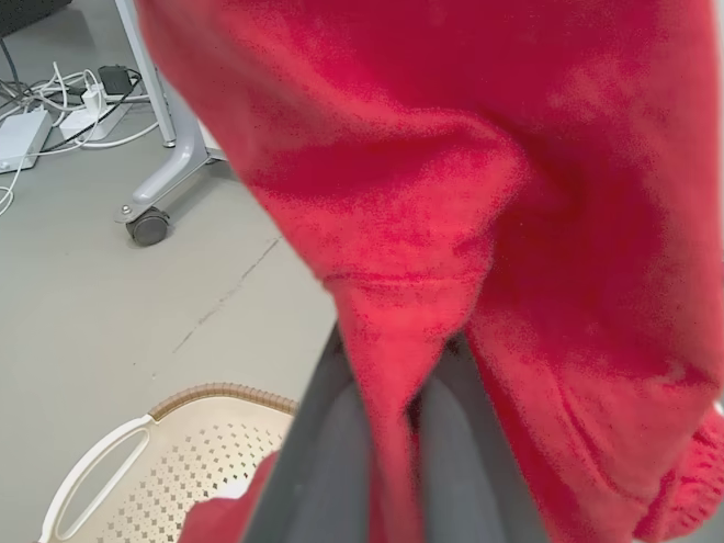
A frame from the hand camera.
The spot at pixel <101, 7> — depth? -> approximately 193.3cm
how far between the spot at pixel <263, 241> and the spot at pixel <12, 403> -> approximately 38.7cm
the spot at pixel <92, 48> vs the spot at pixel <263, 241>, which is further away -> the spot at pixel <92, 48>
Depth reading at the spot at pixel <38, 139>? -> approximately 115.0cm
